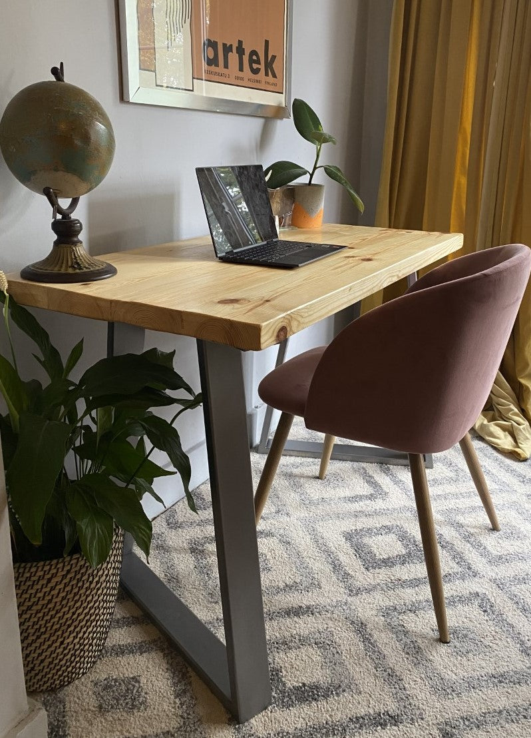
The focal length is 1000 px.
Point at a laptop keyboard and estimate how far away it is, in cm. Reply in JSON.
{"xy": [266, 252], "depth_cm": 237.5}
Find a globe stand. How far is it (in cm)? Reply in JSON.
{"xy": [67, 252], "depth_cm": 201.3}
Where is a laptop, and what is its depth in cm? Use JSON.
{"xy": [249, 220], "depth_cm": 246.8}
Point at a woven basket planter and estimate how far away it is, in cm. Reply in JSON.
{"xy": [65, 615], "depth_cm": 198.6}
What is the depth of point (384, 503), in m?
2.797
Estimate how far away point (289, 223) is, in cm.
286.4
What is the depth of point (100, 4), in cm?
220.7
